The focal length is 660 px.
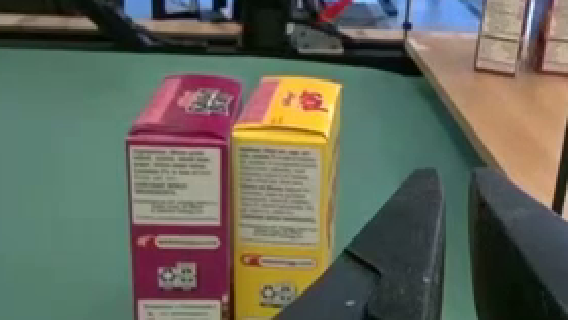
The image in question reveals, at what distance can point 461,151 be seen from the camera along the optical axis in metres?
0.508

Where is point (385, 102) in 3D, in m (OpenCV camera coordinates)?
(0.092, -0.051, 0.589)

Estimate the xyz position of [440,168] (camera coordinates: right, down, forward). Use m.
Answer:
(0.116, 0.006, 0.480)

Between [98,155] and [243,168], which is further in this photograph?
[98,155]

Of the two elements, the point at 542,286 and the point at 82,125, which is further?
the point at 82,125

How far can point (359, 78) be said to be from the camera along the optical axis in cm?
65.3

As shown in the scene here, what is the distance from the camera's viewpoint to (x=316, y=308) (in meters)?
0.065

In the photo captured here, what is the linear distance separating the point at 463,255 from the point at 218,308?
0.150 meters

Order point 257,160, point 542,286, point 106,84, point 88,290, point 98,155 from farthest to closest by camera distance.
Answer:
point 106,84 > point 98,155 > point 88,290 > point 257,160 > point 542,286

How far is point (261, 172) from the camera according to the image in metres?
0.273

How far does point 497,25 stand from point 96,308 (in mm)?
422

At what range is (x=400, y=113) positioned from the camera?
1.855 ft

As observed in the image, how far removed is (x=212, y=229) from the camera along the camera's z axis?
0.282 meters

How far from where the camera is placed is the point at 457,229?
0.400 metres

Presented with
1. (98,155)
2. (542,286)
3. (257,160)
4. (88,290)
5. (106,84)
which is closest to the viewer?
(542,286)

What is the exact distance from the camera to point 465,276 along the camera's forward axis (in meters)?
0.358

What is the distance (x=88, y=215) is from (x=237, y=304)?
17.8 centimetres

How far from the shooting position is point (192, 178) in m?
0.273

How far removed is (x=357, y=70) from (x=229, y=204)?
0.434m

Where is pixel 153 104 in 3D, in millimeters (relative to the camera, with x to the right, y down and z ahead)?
(-53, -24, 291)

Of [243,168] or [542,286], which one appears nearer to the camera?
[542,286]

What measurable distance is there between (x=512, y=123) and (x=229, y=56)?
35.6cm

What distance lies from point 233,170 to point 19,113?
354 millimetres
